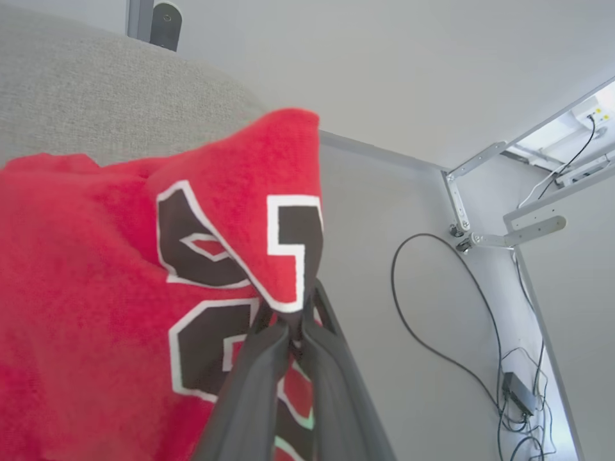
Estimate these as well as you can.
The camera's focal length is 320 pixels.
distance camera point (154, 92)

That's 28.1 centimeters.

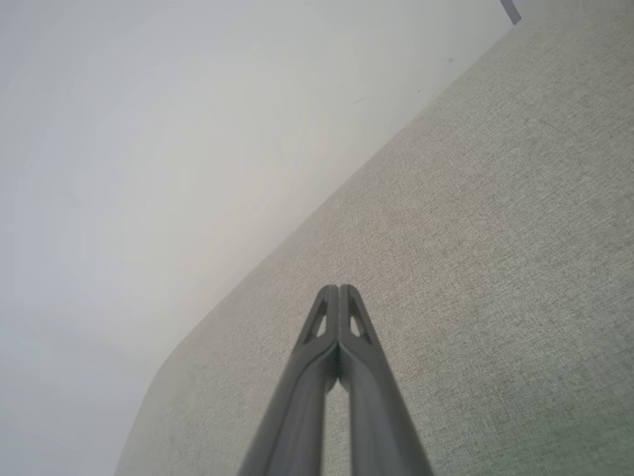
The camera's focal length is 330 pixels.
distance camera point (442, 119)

That's 30.9 centimeters.

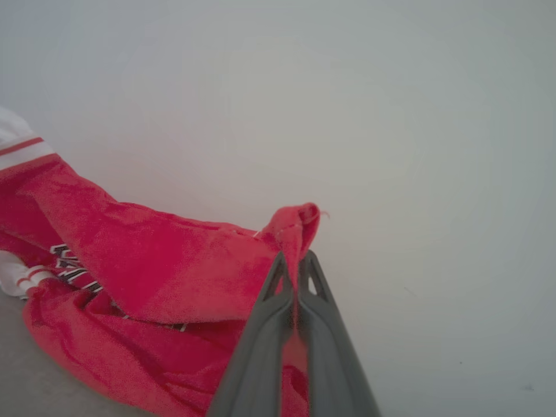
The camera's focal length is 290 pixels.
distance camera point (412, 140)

That's 28.9 centimeters.

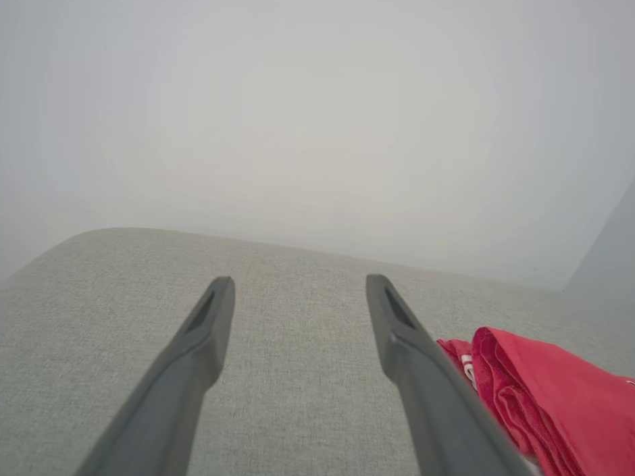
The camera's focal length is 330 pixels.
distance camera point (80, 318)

That's 28.2 centimeters.

